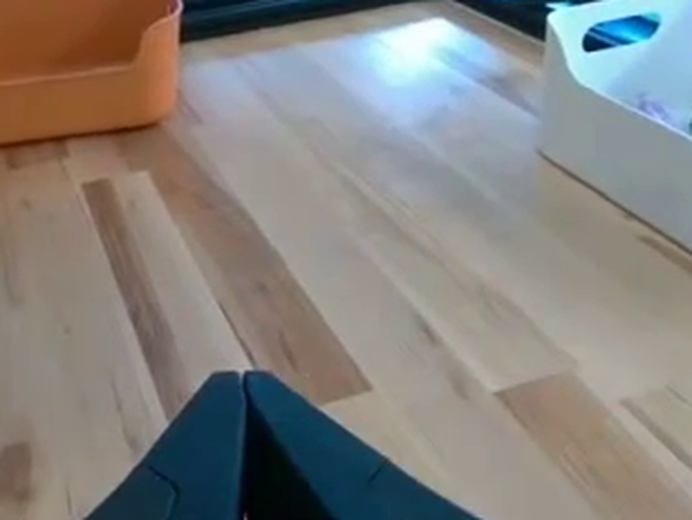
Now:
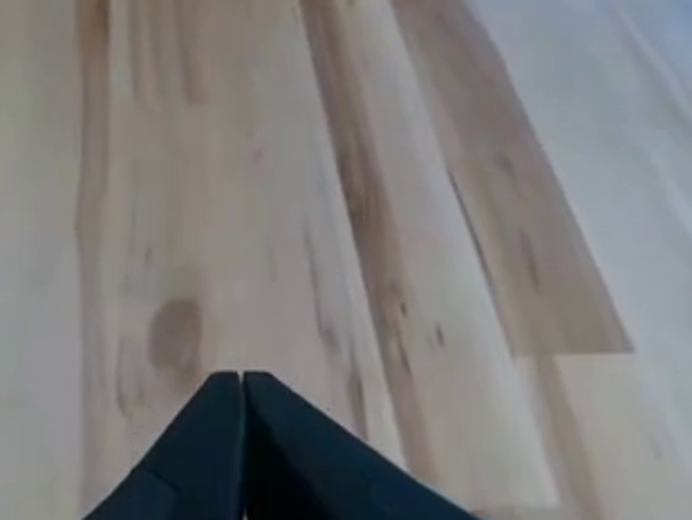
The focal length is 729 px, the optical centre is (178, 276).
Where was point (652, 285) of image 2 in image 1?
[381, 341]
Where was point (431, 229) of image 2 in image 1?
[207, 346]
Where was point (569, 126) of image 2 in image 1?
[306, 249]
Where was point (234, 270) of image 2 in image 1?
[55, 414]
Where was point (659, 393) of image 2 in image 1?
[395, 414]
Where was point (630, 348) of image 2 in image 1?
[369, 388]
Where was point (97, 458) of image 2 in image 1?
out of view
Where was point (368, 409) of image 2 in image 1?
hidden
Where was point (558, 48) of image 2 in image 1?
[292, 199]
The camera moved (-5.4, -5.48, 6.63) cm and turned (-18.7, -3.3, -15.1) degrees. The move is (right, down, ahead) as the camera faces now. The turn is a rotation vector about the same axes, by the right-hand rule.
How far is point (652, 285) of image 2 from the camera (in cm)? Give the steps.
Match in image 1: (381, 341)
Lens distortion: small
Corrected for the turn = (381, 341) rotated by (18.7, 3.3, 15.1) degrees = (437, 160)
Disparity in x = 437 - 652 = -215 px
Pixels from centre = 437 - 178 = 259 px
Depth = (focal length · move right - pixels from centre · move ahead) / disparity = (729 · (-5.4) - 259 · 6.63) / (-215) = (-3936.6 - 1717.17) / (-215) = -5653.77 / (-215) = 26.3 cm
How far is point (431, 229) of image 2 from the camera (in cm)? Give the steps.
Match in image 1: (207, 346)
Lens distortion: small
Corrected for the turn = (207, 346) rotated by (18.7, 3.3, 15.1) degrees = (262, 118)
Disparity in x = 262 - 431 = -169 px
Pixels from centre = 262 - 178 = 84 px
Depth = (focal length · move right - pixels from centre · move ahead) / disparity = (729 · (-5.4) - 84 · 6.63) / (-169) = (-3936.6 - 556.92) / (-169) = -4493.52 / (-169) = 26.6 cm
